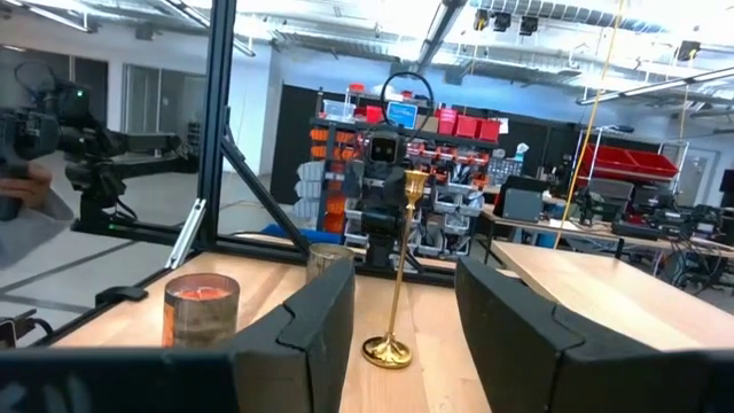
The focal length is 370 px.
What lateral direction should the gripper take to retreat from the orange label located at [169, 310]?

right

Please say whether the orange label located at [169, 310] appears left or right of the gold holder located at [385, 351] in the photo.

left

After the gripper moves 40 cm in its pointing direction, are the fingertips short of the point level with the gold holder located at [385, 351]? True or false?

false

